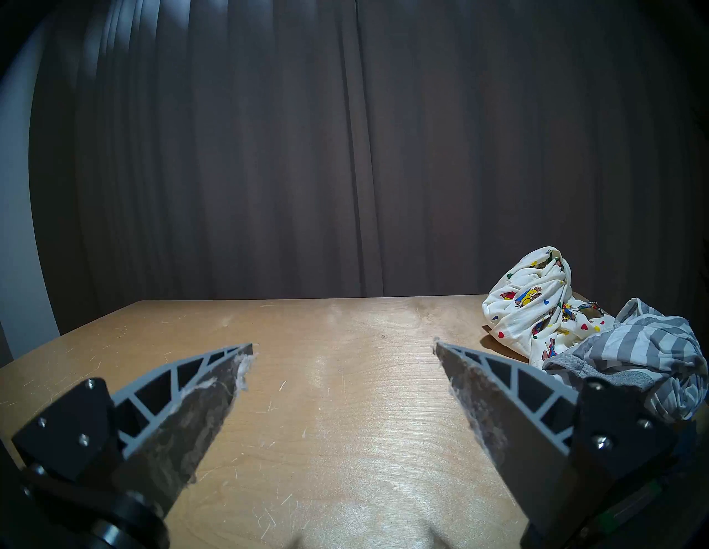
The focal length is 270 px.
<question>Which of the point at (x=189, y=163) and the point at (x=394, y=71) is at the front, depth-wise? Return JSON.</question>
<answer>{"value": "point at (x=394, y=71)"}</answer>
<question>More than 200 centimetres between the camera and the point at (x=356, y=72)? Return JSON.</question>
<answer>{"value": false}</answer>
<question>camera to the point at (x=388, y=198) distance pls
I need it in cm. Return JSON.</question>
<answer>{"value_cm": 105.6}</answer>
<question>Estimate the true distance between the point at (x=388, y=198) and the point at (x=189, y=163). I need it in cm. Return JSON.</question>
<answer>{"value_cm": 91.4}</answer>
